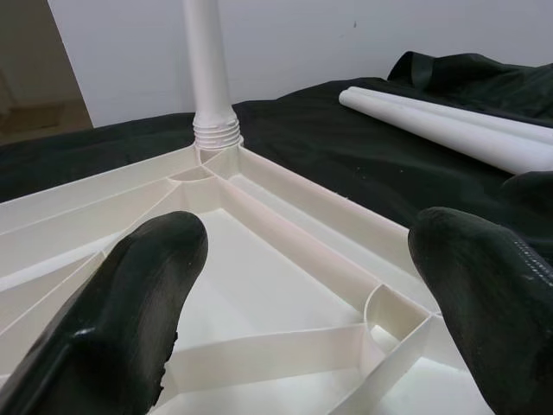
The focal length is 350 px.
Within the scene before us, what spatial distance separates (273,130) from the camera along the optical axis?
450 millimetres

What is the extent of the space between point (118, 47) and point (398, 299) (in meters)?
0.459

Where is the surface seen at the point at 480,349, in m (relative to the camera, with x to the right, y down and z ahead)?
(0.040, 0.030, 0.071)

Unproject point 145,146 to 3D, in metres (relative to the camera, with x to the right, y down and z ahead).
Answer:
(-0.160, -0.067, 0.417)

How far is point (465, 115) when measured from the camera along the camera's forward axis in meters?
0.410

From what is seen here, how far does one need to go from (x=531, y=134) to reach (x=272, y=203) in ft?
0.881

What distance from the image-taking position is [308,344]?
164 millimetres

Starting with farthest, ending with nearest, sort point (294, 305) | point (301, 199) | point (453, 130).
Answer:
point (453, 130)
point (301, 199)
point (294, 305)

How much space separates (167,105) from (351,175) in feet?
1.001

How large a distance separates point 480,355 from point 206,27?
0.294 meters

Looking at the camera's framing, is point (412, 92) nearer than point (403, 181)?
No

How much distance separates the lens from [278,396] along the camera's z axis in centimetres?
15.2

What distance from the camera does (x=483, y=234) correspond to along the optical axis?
0.073 meters

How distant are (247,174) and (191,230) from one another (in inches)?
9.35

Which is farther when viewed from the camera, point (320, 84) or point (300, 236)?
point (320, 84)

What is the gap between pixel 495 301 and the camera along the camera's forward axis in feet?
0.216

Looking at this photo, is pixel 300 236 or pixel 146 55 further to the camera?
pixel 146 55

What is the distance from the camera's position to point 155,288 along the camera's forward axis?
6.8 cm

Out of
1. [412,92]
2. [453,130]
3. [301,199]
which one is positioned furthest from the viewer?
[412,92]

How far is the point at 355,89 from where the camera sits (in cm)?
55.5

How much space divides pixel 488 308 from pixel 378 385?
0.097m

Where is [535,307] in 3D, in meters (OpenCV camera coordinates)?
(0.042, 0.017, 0.058)

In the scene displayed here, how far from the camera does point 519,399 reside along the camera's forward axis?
6.2cm
